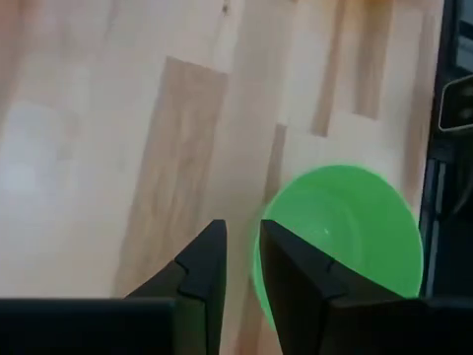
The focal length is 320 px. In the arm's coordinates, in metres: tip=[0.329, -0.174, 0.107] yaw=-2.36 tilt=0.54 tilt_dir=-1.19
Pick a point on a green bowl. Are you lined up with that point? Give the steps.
Green bowl: pixel (339, 206)
Going straight down, the gripper lands at: (192, 233)
Gap right in the picture ~ 0.111 m
Gap up in the picture ~ 0.020 m
Picture right, in the arm's axes = (cos(yaw), sin(yaw)) = (cos(-2.36), sin(-2.36)) = (-0.710, -0.704)
Picture up, in the arm's axes = (-sin(yaw), cos(yaw)) = (0.704, -0.710)
Move = gap right * picture right + gap up * picture up = 0.111 * (-0.710, -0.704) + 0.020 * (0.704, -0.710) = (-0.065, -0.092) m
Target = tip + move = (0.329, -0.174) + (-0.065, -0.092) = (0.264, -0.266) m
Distance to move = sqrt((-0.065)**2 + (-0.092)**2) = 0.113 m
Lined up (within 0.02 m)? 0.113 >= 0.02, so no
